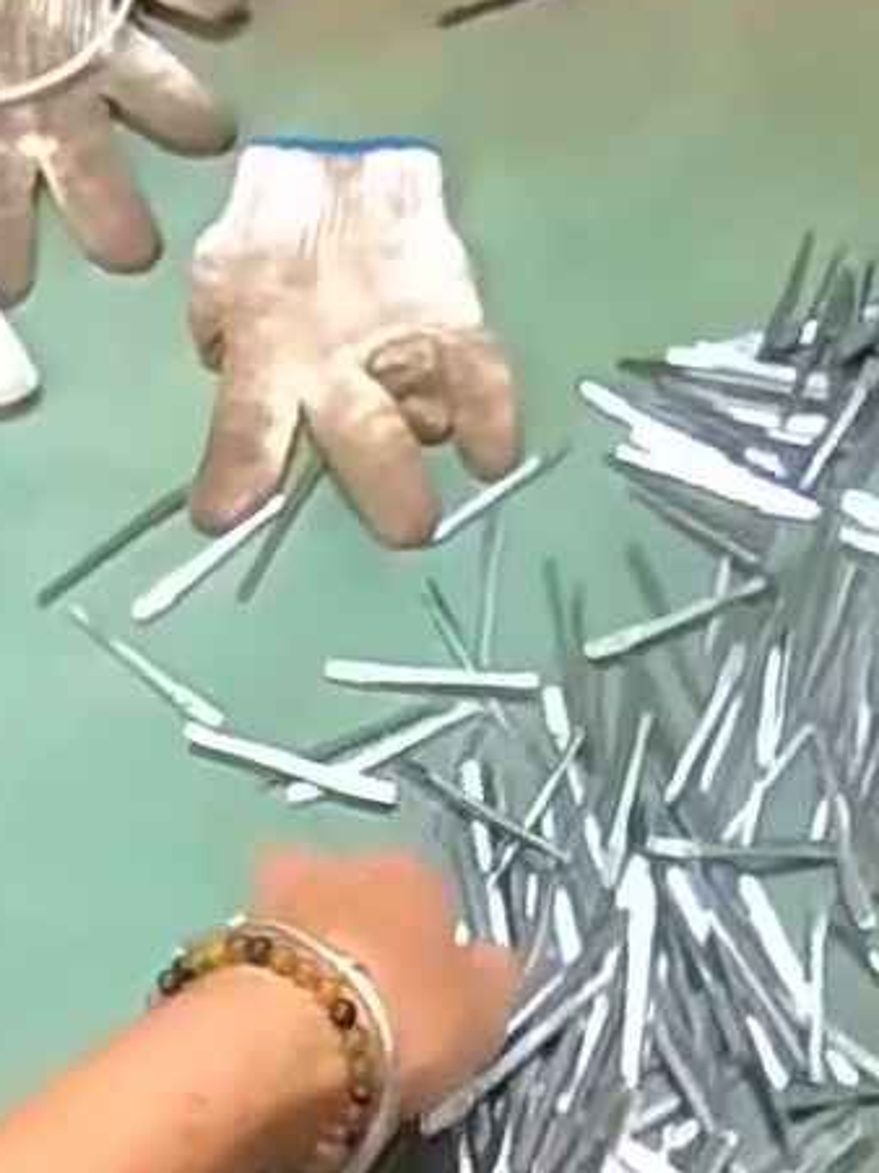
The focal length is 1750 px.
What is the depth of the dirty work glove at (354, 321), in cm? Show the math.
Edges: (391, 142), (391, 547)
Actual size ~ 14.4 cm
Size in the image = 547 - 142 = 405 px
Depth = focal length * actual size / size in the image = 1750 * 14.4 / 405 = 62.2 cm
